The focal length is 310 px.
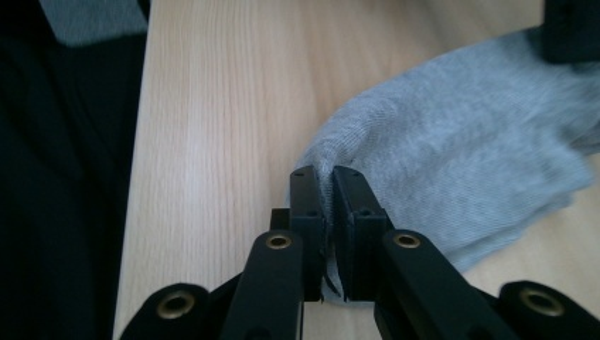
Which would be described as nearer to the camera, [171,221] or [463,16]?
[171,221]

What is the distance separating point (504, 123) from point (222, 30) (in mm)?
149

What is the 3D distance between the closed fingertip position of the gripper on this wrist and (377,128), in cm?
3.5

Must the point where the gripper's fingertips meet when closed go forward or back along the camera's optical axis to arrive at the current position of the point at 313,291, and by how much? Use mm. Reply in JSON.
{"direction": "back", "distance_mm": 37}

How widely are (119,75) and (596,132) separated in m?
0.284

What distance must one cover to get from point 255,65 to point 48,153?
5.35 inches

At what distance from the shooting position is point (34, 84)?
197mm

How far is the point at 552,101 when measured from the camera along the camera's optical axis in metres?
0.144

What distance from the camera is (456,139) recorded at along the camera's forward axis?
0.132 metres

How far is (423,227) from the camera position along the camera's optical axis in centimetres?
11.2

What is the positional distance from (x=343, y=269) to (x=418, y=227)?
4.4cm

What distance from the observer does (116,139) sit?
0.201m

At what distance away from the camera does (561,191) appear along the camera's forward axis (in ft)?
0.415

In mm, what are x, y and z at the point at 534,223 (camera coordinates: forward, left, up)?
(130, -100, -23)

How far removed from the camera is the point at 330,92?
15.8 cm

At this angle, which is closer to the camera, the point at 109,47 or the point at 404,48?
the point at 404,48

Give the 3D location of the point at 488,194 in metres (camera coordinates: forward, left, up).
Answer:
(0.123, -0.076, -0.010)

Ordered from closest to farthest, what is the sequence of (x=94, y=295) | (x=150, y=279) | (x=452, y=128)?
(x=150, y=279) < (x=452, y=128) < (x=94, y=295)

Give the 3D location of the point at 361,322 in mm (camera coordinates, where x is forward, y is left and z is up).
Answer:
(113, -23, -56)

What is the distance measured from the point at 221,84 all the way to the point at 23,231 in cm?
13.1

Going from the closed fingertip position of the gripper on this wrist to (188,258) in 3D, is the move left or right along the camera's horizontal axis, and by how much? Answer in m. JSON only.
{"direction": "left", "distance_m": 0.051}

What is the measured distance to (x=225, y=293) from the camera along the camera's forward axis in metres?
0.064

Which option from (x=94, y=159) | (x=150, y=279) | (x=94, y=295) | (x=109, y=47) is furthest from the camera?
(x=109, y=47)

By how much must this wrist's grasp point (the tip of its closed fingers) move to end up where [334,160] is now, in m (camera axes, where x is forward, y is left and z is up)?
(0.000, -0.004, 0.010)

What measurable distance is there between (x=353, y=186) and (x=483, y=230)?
0.062 m

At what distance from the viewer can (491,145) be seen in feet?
0.454

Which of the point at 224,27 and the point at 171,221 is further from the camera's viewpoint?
the point at 224,27
